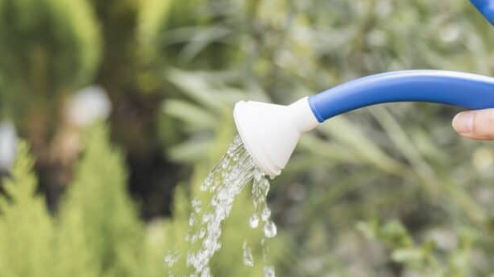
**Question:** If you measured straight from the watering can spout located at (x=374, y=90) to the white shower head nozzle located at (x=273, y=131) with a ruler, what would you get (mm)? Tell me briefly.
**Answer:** Close to 78 millimetres.

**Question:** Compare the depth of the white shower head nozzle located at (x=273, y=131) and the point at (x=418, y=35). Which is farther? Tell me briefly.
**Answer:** The point at (x=418, y=35) is deeper.

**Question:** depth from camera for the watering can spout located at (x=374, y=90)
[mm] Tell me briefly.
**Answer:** Close to 912 millimetres.

